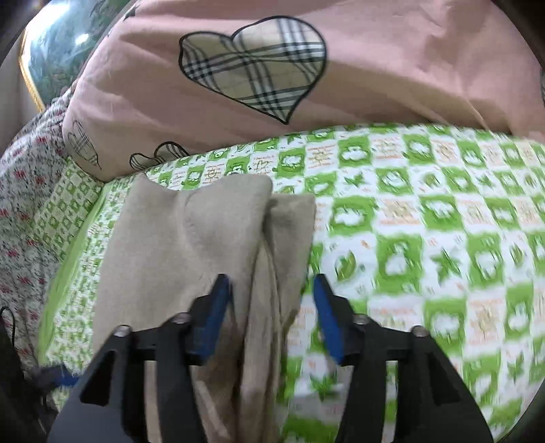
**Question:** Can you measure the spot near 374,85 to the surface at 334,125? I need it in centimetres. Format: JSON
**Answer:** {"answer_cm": 8.0}

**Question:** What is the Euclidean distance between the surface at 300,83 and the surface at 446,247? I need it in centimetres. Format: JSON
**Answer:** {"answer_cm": 24.4}

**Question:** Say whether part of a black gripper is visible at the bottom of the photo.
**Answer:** Yes, black gripper parts are visible at the bottom of the photo.

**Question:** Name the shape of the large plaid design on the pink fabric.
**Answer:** The large plaid design is heart-shaped.

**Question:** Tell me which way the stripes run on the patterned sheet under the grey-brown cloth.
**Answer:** The sheet isn't striped; it has a green-and-white checkered pattern with small motifs.

